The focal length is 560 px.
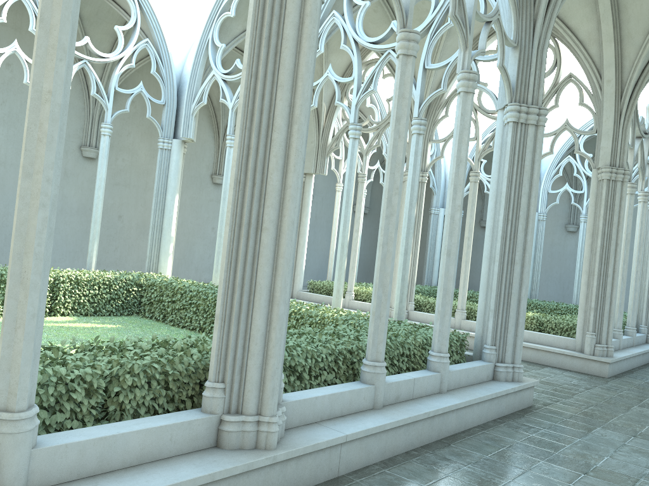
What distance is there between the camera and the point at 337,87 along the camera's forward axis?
9978 mm

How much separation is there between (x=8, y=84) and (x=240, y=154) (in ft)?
43.3

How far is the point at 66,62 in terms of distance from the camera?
3.03 metres

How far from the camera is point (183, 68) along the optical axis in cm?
1381

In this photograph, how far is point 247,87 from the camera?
4052 mm

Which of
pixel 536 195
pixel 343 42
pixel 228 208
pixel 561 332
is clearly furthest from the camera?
pixel 561 332

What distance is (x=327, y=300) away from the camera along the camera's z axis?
15.7m

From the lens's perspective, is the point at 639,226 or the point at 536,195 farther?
the point at 639,226

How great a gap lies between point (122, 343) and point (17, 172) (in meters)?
12.1

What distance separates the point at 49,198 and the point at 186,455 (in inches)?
75.1

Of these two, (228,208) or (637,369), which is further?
(637,369)

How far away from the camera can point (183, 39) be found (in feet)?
46.8

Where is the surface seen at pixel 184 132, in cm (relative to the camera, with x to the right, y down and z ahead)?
(-317, -251, 1276)

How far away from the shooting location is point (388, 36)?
30.8ft

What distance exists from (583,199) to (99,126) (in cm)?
1896

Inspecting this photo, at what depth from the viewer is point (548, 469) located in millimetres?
5284

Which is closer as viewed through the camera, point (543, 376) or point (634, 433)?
point (634, 433)

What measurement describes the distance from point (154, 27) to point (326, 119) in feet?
17.9

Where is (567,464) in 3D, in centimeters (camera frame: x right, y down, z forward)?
(237, 216, 549)

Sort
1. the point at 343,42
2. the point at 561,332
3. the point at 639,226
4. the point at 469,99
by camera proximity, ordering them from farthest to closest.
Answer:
the point at 639,226
the point at 561,332
the point at 343,42
the point at 469,99

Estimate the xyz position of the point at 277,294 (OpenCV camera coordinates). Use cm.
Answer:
(-34, 37, 406)

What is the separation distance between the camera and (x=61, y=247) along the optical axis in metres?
15.7

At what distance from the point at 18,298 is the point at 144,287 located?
350 inches
